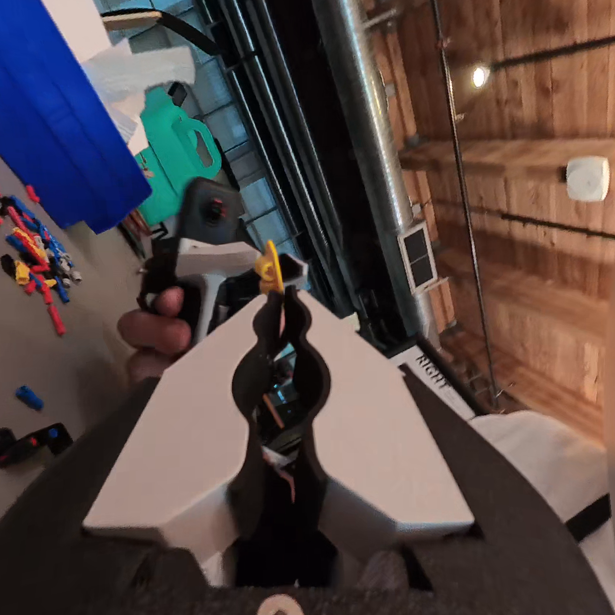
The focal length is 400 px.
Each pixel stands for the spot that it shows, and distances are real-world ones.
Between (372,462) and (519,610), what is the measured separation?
29mm

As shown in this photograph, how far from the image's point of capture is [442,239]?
5.045m

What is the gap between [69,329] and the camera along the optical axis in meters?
0.289

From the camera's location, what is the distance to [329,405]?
3.40 inches

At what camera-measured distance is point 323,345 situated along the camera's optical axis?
108mm

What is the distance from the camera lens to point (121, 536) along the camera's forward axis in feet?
0.193

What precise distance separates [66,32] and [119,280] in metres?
0.275

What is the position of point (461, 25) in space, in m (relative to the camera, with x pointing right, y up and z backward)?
(1.188, 2.170, -3.431)

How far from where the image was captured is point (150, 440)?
76 millimetres

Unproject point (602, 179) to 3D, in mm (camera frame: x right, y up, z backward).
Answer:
(1704, 715, -2503)

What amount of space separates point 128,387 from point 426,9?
4309 mm

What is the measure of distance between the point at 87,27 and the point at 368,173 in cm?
378.7

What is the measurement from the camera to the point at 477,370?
16.393 feet

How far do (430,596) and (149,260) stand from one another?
0.743 ft

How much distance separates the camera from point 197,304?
0.219m

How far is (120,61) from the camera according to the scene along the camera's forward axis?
0.351 metres

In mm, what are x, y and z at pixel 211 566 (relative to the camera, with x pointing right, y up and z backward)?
(-18, -49, -70)

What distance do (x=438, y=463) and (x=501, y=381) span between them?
5.211 meters
